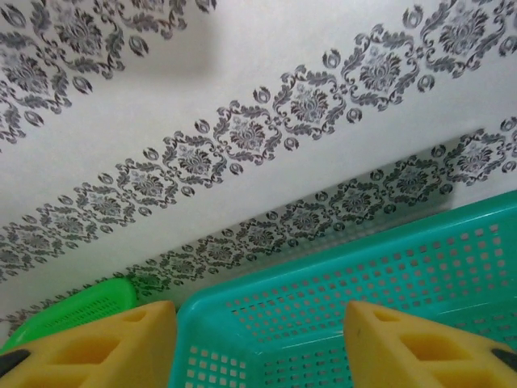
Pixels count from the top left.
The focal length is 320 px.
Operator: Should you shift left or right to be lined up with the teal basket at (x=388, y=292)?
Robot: Right.
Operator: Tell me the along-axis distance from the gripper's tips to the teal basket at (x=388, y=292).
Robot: 15.4 centimeters.
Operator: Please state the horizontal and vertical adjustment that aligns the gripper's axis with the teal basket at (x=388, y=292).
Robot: 11.9 centimeters to the right, 13.2 centimeters down.
